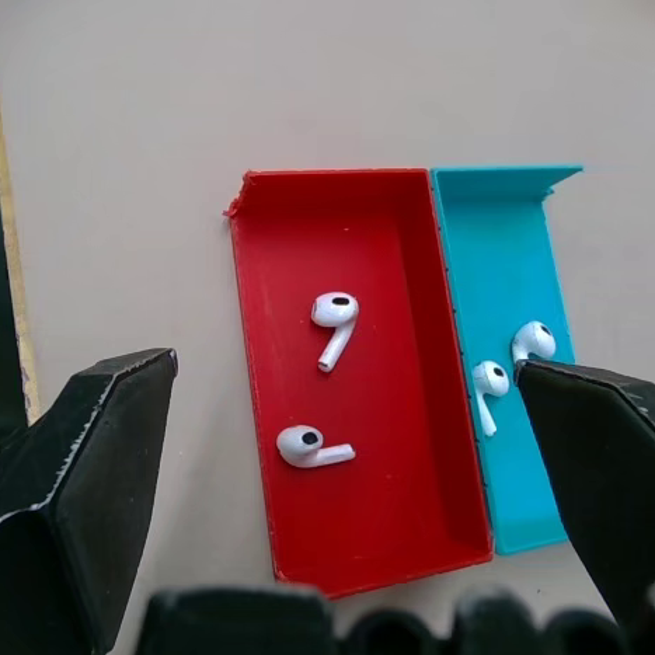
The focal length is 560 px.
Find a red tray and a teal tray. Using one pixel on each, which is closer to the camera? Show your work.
Red tray: at (393, 515), depth ≈ 20.8 cm
Teal tray: at (502, 269), depth ≈ 24.1 cm
Depths: 20.8 < 24.1
Closer: red tray
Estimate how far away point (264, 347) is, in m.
0.210
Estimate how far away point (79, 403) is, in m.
0.069
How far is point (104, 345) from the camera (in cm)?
19.9
